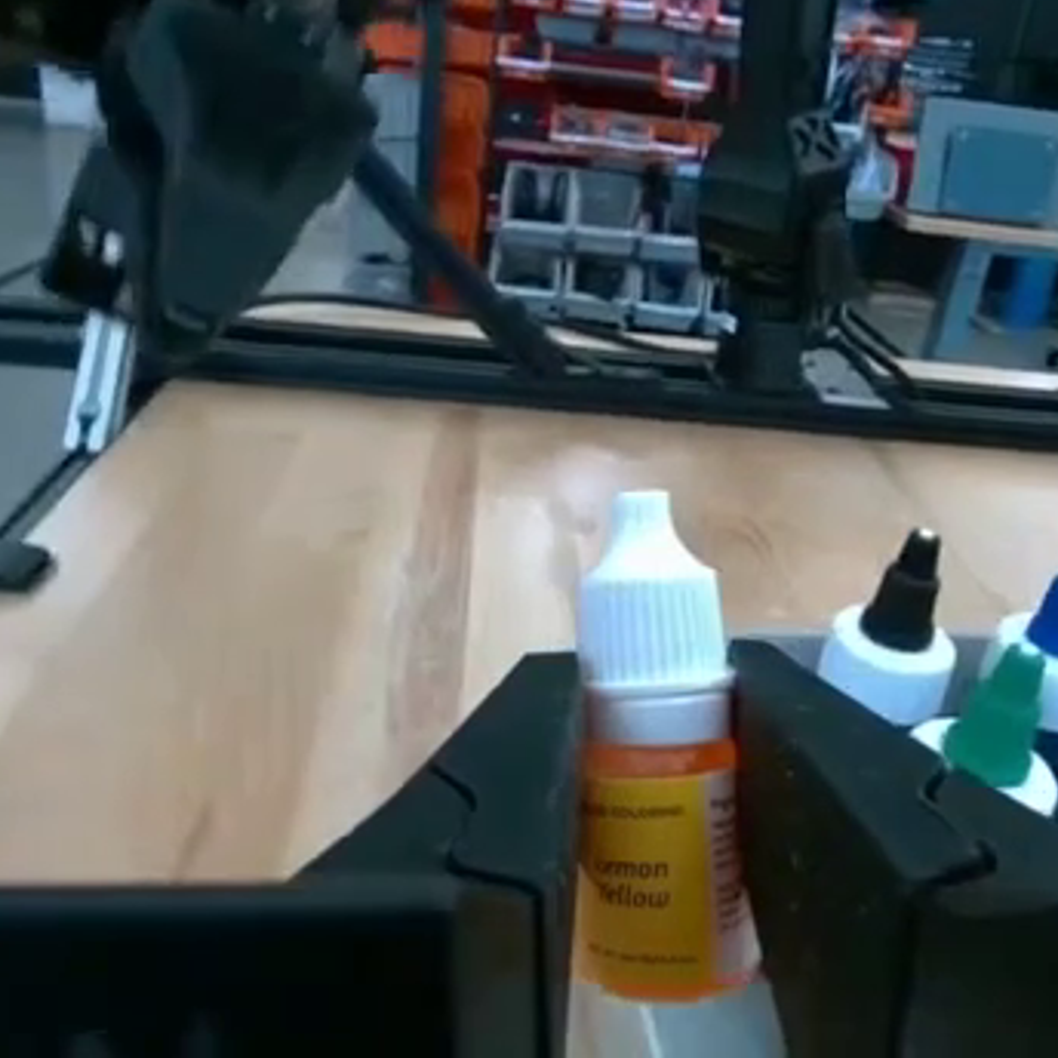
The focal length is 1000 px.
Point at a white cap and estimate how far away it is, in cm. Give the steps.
Pixel: (650, 592)
Edges: (579, 596), (718, 596)
Span in pixels = 718 - 579 = 139 px
Physical span ≈ 1.4 cm
Depth = focal length × physical span / span in pixels = 1000 × 1.4 / 139 = 10.1 cm
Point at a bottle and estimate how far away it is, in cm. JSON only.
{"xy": [662, 902], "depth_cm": 9.7}
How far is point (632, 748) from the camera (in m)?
0.10
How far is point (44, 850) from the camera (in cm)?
26.5
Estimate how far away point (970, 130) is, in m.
2.06
